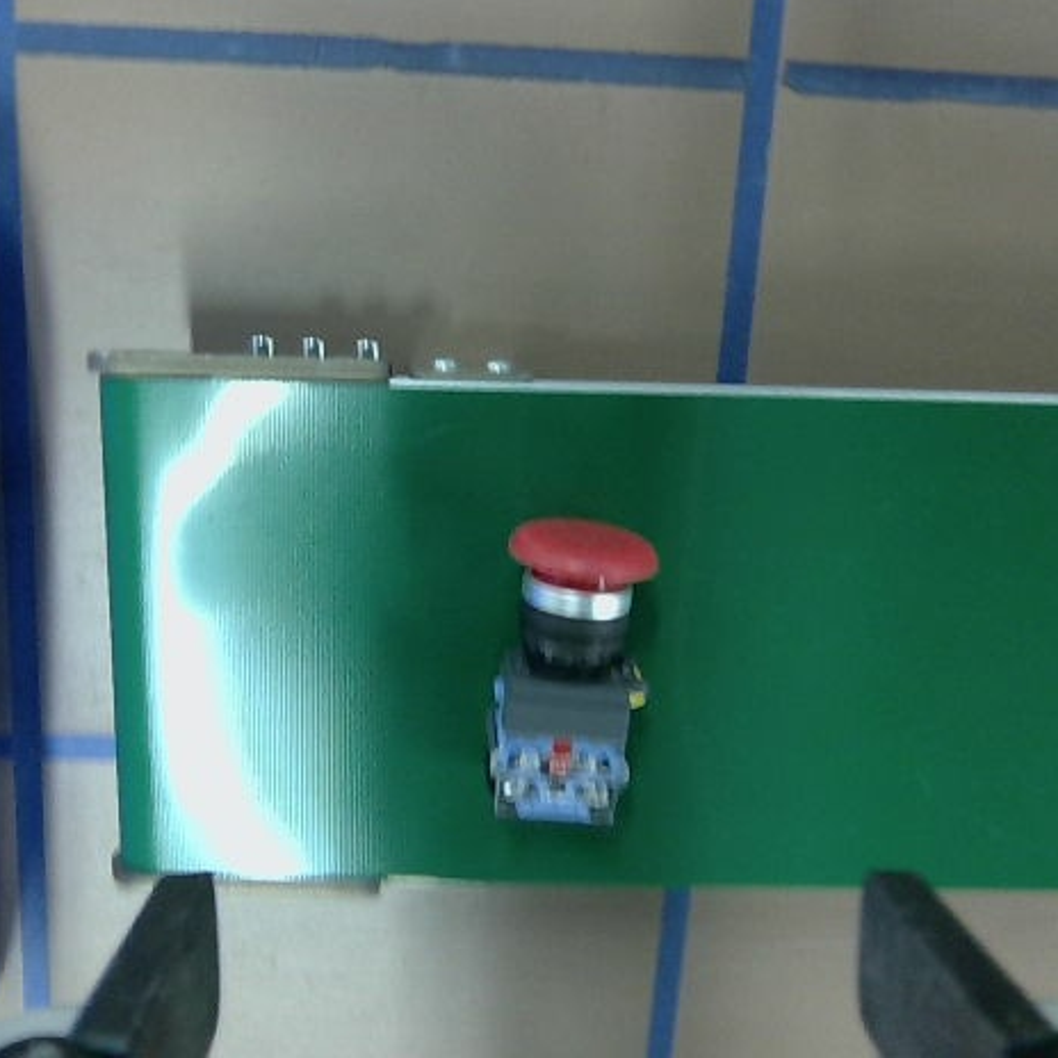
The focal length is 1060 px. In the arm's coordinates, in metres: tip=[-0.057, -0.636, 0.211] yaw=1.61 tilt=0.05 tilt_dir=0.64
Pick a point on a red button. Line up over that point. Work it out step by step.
Red button: at (580, 555)
Going straight down, the gripper lands at: (500, 640)
Offset right in the image ≈ 0.021 m
Offset up in the image ≈ 0.026 m
Image right, in the arm's axes = (cos(yaw), sin(yaw)) = (cos(1.61), sin(1.61)) = (-0.039, 0.999)
Image up, in the arm's axes = (-sin(yaw), cos(yaw)) = (-0.999, -0.039)
Move = offset right × image right + offset up × image up = 0.021 × (-0.039, 0.999) + 0.026 × (-0.999, -0.039) = (-0.027, 0.020) m
New position = tip + move = (-0.057, -0.636) + (-0.027, 0.020) = (-0.084, -0.616) m
Length of the move = √((-0.027)² + 0.020²) = 0.034 m
Lined up already (within 0.02 m)? 0.034 ≥ 0.02, so no
